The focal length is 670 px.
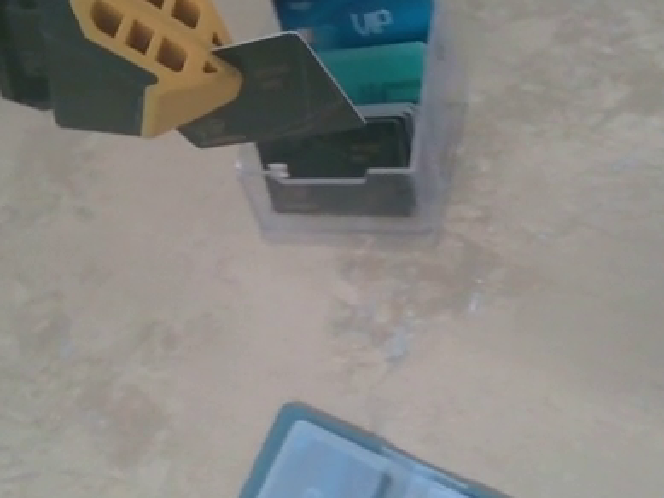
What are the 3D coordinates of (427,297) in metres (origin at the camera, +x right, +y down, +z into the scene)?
(0.048, 0.025, 0.340)

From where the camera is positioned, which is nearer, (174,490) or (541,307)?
(541,307)

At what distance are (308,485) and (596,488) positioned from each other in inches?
4.96

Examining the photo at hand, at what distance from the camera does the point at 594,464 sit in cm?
27.4

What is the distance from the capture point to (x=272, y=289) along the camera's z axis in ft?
1.25

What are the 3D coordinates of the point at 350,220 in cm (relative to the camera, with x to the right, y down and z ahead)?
(1.0, -1.5, 37.4)

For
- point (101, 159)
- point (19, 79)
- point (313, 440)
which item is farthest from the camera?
point (101, 159)

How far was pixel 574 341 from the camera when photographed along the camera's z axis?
301mm

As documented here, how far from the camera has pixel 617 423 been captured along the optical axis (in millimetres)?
278

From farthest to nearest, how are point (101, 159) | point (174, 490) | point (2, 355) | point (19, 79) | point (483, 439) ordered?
1. point (101, 159)
2. point (2, 355)
3. point (174, 490)
4. point (483, 439)
5. point (19, 79)

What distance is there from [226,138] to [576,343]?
17.7 centimetres

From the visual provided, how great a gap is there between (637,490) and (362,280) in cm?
16.2

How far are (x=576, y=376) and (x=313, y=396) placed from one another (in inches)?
4.97

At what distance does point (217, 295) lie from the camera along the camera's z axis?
39.4 cm

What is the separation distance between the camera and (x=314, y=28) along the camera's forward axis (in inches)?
14.84

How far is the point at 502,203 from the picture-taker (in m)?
0.35

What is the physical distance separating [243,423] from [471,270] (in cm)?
14.2

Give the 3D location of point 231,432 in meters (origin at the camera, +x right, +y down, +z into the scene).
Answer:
(-0.053, 0.096, 0.348)

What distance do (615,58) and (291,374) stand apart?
239 mm

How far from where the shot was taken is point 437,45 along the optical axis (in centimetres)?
35.8

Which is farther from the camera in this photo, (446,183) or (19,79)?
(446,183)

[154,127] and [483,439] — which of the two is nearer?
[154,127]

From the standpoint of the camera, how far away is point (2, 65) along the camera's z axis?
0.23 m
